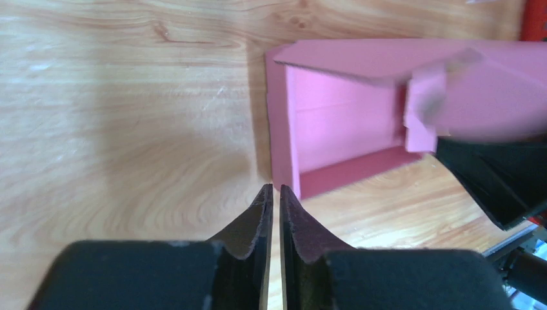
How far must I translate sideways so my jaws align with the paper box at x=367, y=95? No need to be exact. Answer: 6 cm right
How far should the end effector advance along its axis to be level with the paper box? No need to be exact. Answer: roughly 8 cm
